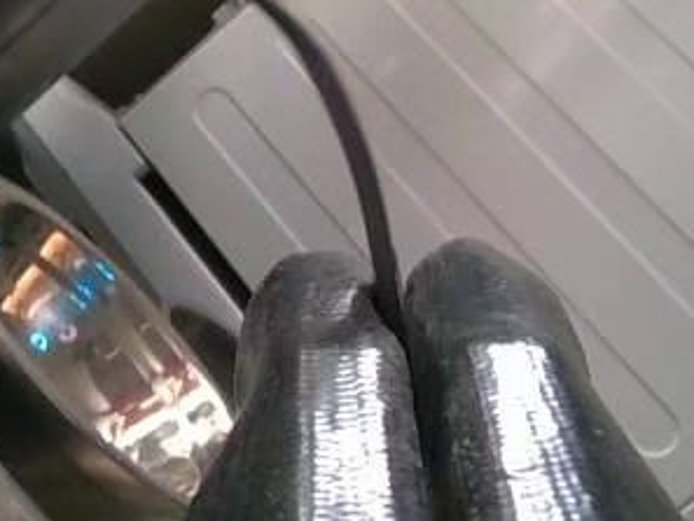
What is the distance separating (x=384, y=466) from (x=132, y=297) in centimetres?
29.9

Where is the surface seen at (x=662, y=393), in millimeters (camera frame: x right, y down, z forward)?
(201, 85, 599)

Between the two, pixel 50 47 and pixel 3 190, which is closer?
pixel 3 190

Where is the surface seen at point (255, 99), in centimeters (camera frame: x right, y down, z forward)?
(-6.7, -11.7, 66.9)

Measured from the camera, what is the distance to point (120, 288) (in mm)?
345

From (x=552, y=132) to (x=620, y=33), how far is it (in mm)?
81

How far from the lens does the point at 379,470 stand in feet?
0.20

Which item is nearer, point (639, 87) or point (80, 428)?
point (80, 428)

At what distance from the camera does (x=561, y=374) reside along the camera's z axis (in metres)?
0.07

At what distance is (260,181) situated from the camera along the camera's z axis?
657 mm

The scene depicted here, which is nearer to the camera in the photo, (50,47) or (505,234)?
(50,47)

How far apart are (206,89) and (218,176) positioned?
0.07 m

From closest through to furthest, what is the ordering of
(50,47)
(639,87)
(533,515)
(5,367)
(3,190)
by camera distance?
(533,515) → (5,367) → (3,190) → (50,47) → (639,87)

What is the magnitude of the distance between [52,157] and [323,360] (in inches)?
23.48

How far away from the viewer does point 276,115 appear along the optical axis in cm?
66.4

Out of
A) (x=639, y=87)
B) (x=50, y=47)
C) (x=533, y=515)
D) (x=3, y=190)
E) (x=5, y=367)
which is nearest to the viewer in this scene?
(x=533, y=515)

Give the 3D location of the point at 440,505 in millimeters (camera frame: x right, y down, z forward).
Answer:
(6, 17, 64)

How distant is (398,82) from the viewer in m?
0.66

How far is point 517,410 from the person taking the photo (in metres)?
0.07

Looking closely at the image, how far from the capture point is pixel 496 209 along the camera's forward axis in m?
0.63

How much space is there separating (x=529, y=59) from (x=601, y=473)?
1.986 ft

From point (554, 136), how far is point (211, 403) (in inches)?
14.57

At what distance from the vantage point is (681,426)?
0.59 meters
